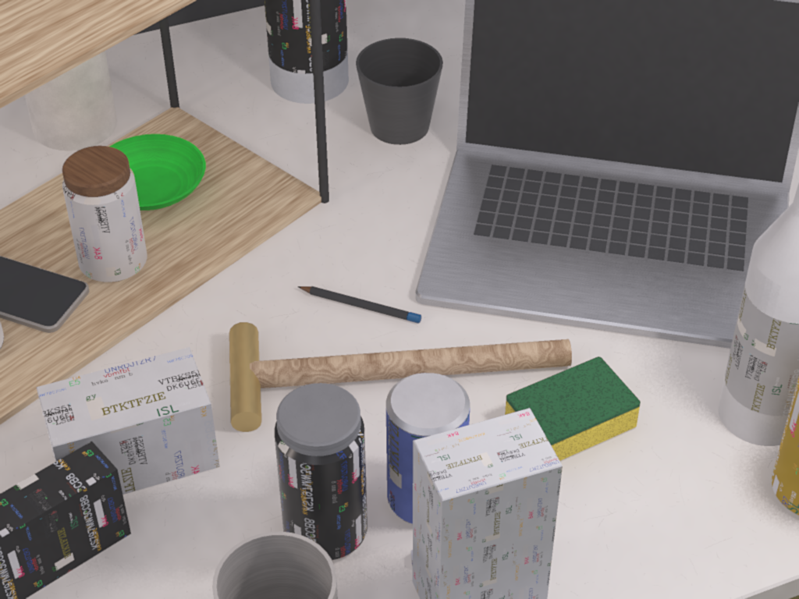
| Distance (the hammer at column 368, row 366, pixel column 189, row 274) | 0.7 ft. |
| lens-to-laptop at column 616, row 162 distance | 5.0 ft. |
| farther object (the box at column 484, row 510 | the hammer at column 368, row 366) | The hammer. |
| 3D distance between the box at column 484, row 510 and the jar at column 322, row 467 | 0.4 ft. |
